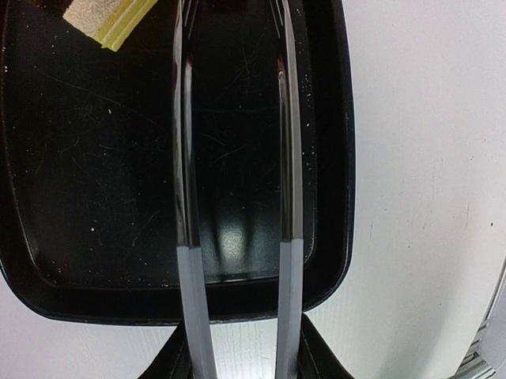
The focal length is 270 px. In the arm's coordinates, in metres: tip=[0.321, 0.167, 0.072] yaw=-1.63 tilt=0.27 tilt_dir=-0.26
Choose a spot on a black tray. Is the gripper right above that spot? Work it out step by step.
Black tray: pixel (88, 225)
Where the gripper would land: (238, 249)
Offset right in the image: about -0.098 m
Offset up in the image: about 0.017 m
Image right, in the arm's axes = (cos(yaw), sin(yaw)) = (cos(-1.63), sin(-1.63)) = (-0.059, -0.998)
Image up, in the arm's axes = (-sin(yaw), cos(yaw)) = (0.998, -0.059)
Move = offset right * image right + offset up * image up = -0.098 * (-0.059, -0.998) + 0.017 * (0.998, -0.059) = (0.023, 0.097) m
Target = tip + move = (0.321, 0.167) + (0.023, 0.097) = (0.344, 0.264) m
Distance to move = sqrt(0.023^2 + 0.097^2) = 0.100 m
Lined up (within 0.02 m)? 0.100 >= 0.02, so no
